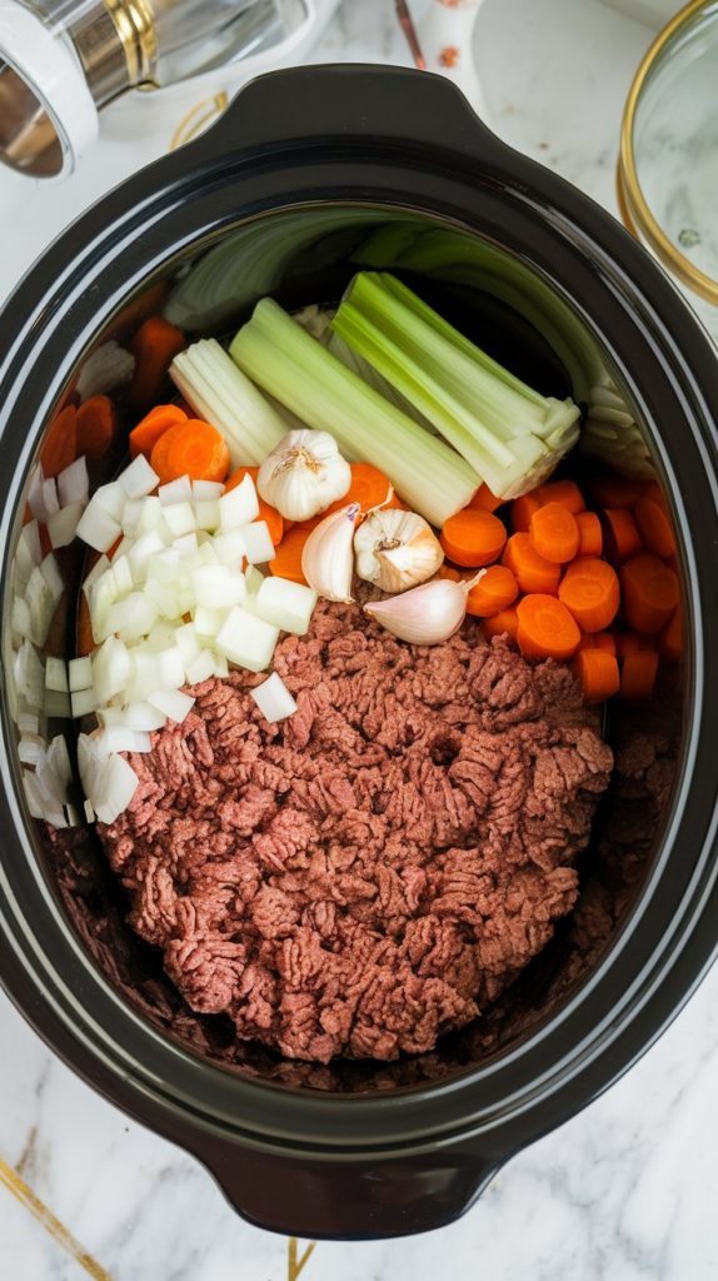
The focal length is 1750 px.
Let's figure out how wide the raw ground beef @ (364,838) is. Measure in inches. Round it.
6 in.
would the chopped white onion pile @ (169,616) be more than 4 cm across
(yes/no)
Yes.
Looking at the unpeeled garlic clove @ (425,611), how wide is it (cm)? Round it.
2 cm.
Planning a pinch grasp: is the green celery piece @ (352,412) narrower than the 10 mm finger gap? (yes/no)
No.
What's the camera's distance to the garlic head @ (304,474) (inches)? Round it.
23 in.
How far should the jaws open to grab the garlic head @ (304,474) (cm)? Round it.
3 cm.
